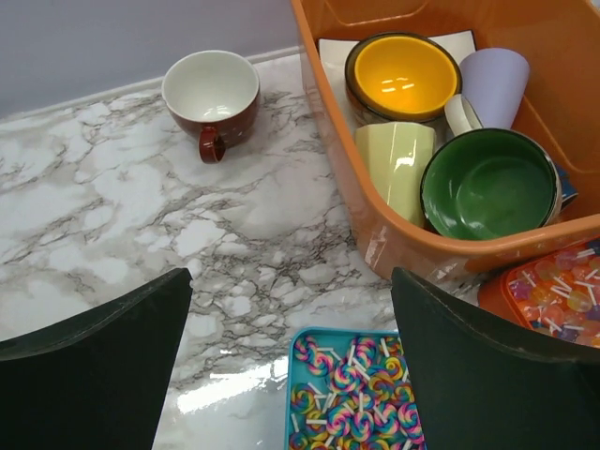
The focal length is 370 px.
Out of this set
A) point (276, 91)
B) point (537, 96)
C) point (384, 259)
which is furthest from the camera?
point (276, 91)

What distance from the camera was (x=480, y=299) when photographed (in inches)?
15.42

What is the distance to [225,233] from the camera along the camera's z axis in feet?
1.411

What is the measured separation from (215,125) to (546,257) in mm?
393

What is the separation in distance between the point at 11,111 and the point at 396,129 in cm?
52.8

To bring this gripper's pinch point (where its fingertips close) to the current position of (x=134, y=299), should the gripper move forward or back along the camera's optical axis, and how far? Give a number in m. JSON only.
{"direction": "back", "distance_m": 0.042}

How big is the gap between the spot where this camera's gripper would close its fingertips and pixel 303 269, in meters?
0.265

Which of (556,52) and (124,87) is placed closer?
(556,52)

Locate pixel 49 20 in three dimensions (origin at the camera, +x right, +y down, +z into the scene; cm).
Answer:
(-29.8, -24.6, 42.8)

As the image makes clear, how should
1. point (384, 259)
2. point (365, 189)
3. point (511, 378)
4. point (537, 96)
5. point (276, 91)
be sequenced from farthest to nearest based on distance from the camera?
1. point (276, 91)
2. point (537, 96)
3. point (384, 259)
4. point (365, 189)
5. point (511, 378)

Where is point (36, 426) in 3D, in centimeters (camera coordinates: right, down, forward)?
(-4.8, 3.6, 6.6)

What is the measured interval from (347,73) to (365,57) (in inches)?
1.28

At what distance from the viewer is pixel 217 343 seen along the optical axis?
0.379 m

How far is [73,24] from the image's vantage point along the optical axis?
1.443 ft

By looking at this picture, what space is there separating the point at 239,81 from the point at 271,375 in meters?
0.345

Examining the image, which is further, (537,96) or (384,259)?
(537,96)

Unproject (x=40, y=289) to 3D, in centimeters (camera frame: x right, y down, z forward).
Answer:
(-29.0, 6.6, 40.2)

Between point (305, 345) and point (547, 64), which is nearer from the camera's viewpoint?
point (305, 345)

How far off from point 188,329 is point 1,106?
42.0 centimetres

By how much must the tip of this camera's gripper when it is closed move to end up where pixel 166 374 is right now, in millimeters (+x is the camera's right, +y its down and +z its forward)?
(-40, 31, -24)

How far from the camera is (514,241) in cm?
24.2

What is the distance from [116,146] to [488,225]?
1.487 feet

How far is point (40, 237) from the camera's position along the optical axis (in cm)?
42.8

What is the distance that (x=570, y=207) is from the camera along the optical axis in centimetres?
39.1

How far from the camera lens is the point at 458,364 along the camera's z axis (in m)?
0.084

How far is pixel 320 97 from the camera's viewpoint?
12.71 inches

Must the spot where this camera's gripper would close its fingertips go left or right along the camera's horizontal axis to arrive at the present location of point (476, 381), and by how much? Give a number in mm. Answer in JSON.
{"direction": "right", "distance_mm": 42}
